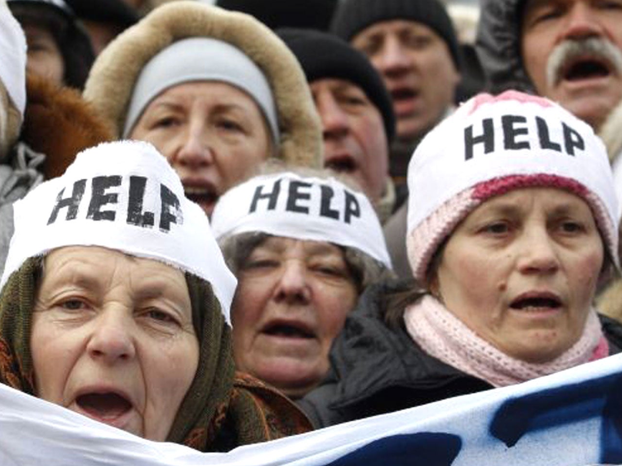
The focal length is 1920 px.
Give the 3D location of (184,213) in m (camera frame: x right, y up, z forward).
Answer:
(-0.21, 0.03, 3.15)

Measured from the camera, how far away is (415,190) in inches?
143

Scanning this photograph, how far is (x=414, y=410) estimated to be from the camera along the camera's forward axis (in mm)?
2790

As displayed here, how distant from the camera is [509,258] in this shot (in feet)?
11.2

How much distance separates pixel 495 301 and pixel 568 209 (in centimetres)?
22

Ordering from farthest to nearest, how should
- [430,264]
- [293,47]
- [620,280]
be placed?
[293,47], [620,280], [430,264]

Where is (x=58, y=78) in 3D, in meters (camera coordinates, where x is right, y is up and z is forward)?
(-0.65, 0.40, 4.95)

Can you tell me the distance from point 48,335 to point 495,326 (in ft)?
2.82

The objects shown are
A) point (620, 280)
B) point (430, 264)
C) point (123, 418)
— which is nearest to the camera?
point (123, 418)

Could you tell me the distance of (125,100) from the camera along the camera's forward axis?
455 cm

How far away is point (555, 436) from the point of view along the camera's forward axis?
9.27ft

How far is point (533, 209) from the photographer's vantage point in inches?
136

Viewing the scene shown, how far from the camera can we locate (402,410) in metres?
2.99

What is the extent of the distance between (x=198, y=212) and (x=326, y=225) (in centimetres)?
84

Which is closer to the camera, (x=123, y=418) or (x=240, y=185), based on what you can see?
(x=123, y=418)

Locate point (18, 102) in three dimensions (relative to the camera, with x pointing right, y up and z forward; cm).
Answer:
(-55, 24, 357)

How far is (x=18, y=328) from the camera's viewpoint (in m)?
3.01

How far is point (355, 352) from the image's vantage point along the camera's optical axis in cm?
353

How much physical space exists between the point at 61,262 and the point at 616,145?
1734 mm

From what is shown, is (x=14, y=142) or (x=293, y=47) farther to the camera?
(x=293, y=47)

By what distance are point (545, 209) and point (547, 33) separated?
1.61 metres

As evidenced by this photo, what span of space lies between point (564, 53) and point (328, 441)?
2.35 meters
